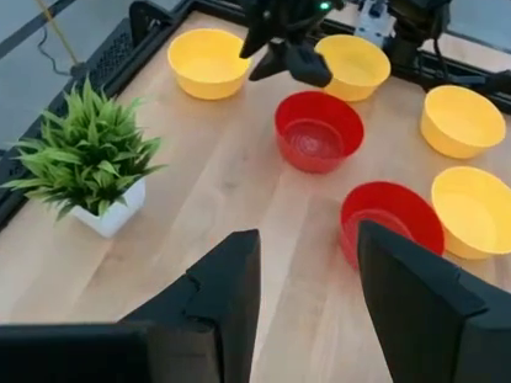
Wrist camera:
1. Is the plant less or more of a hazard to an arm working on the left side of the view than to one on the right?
more
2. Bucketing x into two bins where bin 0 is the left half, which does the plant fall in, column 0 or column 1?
column 0
